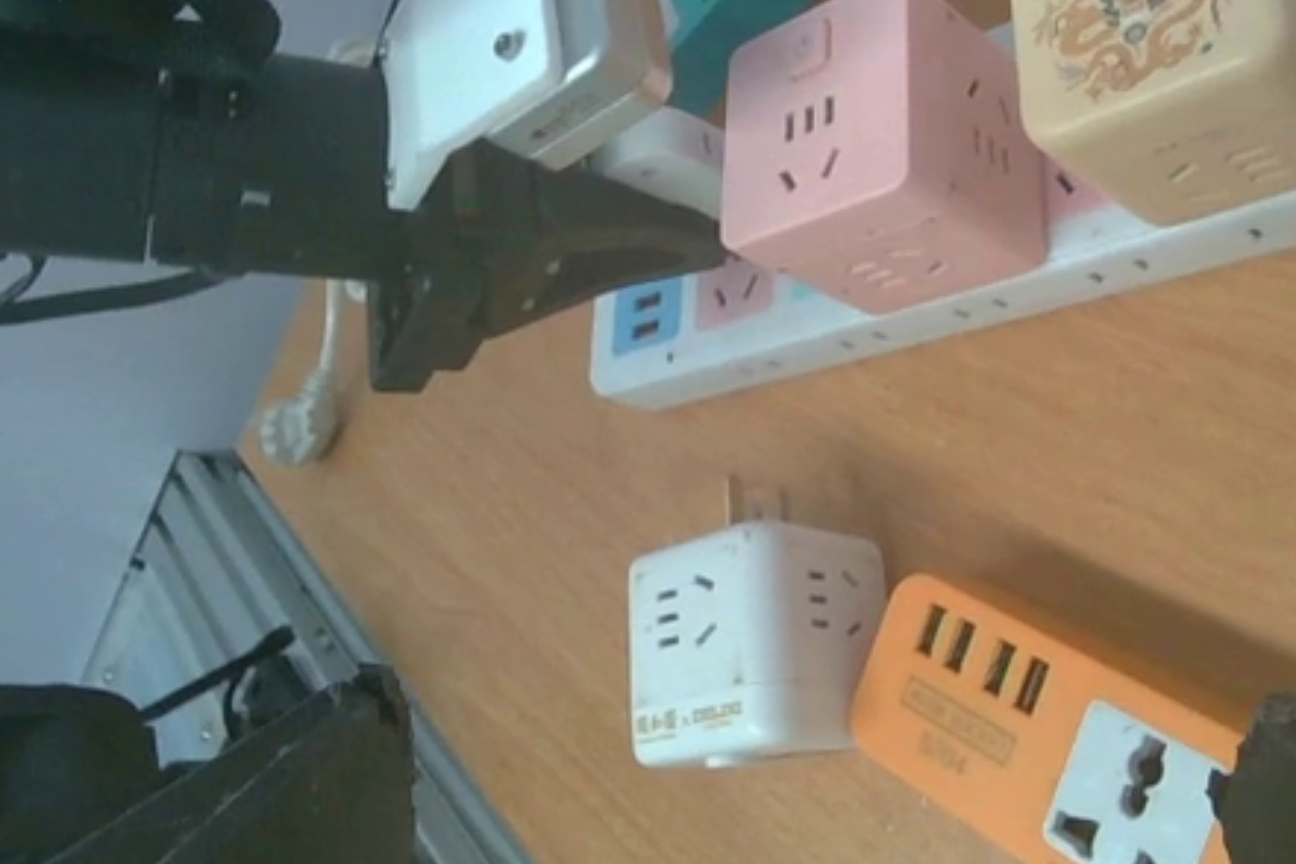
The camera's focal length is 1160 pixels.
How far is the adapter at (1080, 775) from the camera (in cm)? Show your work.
Real size ≈ 5.2 cm
Opposite edges: (1021, 863), (1151, 671)
Apparent size = √((1151 − 1021)² + (863 − 671)²) = 232 px
Depth = focal length × real size ÷ apparent size = 1160 × 5.2 ÷ 232 = 26.0 cm
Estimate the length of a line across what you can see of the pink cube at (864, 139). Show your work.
Real size ≈ 8.1 cm
Opposite edges: (823, 4), (915, 304)
Apparent size = √((915 − 823)² + (304 − 4)²) = 314 px
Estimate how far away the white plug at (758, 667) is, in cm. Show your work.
Real size ≈ 5.9 cm
Opposite edges: (758, 521), (758, 759)
Apparent size = 759 − 521 = 238 px
Depth = focal length × real size ÷ apparent size = 1160 × 5.9 ÷ 238 = 28.8 cm
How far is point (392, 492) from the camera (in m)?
0.534
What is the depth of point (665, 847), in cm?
36.7
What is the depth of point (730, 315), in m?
0.361
